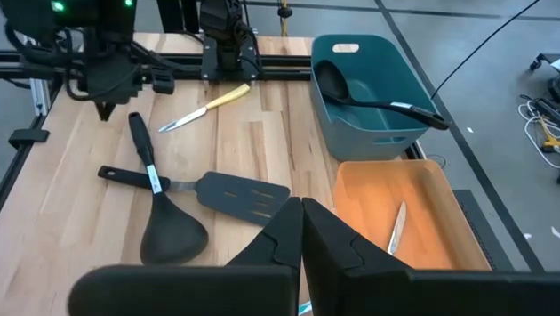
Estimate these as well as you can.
For the yellow-handled knife @ (207, 106) versus point (229, 213), the deeper object is the yellow-handled knife @ (207, 106).
Checking point (12, 48) against point (13, 244), the farther from the camera turns out to be point (12, 48).
The depth gap between point (147, 141) and the farther point (536, 260) is 88 cm.
From where the picture was taken, point (341, 56) is about 66 cm away.
The segment joining point (536, 260) and the yellow-handled knife @ (207, 106) has a length of 173 cm.
The estimated distance from point (229, 213) to point (13, 244) is 32 cm.
The real-world distance between point (12, 48) and point (341, 56) is approximately 74 cm.
